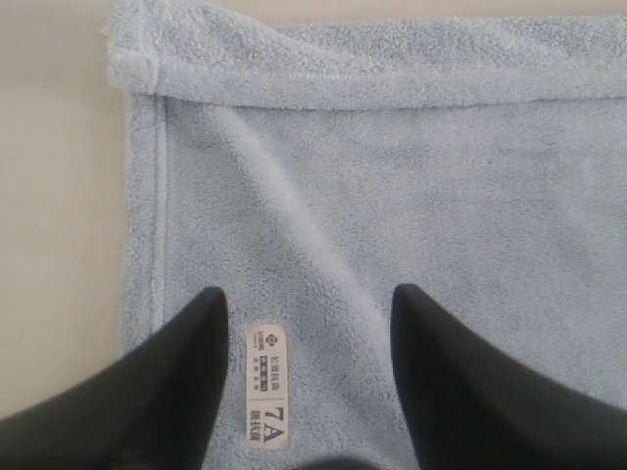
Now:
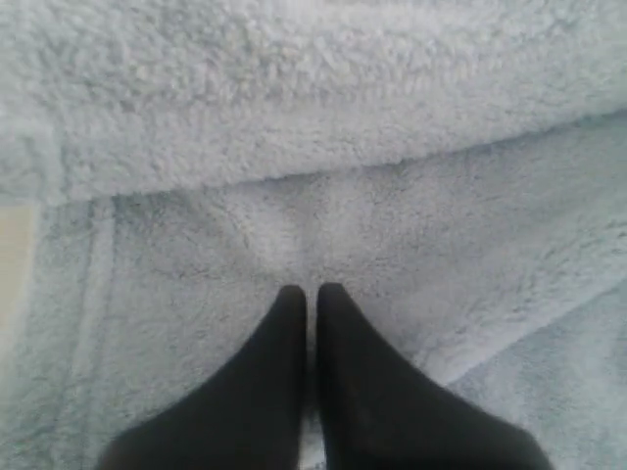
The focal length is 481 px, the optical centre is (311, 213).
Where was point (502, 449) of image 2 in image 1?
on the gripper
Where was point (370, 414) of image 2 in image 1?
on the gripper
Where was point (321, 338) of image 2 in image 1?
on the gripper
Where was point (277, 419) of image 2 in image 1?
on the gripper
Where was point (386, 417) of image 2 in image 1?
on the gripper
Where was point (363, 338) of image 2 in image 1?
on the gripper
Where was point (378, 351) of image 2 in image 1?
on the gripper
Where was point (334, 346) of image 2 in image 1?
on the gripper
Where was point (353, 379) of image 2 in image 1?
on the gripper
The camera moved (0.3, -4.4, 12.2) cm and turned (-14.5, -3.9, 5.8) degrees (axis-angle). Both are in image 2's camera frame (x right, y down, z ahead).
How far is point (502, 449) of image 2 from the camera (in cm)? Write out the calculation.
Same point in image 1: it moves with the camera, so can't triangulate
Estimated depth: about 5.2 cm
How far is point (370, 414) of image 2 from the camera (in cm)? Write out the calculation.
Same point in image 1: it moves with the camera, so can't triangulate
Estimated depth: about 6.2 cm
